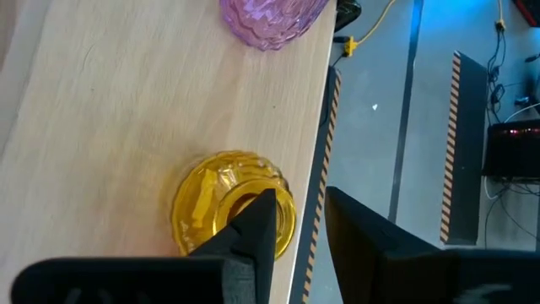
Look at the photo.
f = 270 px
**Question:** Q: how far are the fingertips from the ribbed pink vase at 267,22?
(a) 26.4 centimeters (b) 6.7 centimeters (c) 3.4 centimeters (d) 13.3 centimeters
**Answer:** (d)

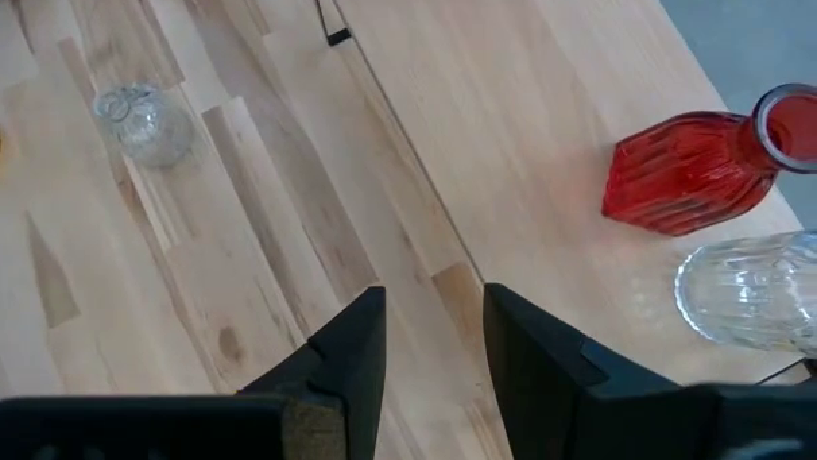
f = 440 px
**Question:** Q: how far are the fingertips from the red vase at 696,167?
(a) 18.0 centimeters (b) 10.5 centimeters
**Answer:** (a)

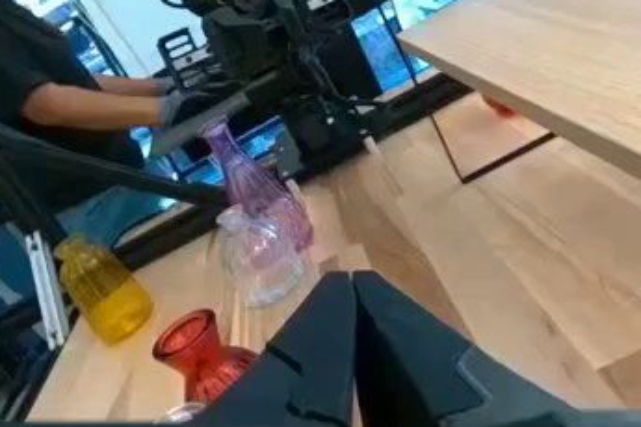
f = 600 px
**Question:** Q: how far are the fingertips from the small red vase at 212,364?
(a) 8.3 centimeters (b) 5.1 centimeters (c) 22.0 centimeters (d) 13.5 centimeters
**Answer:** (c)

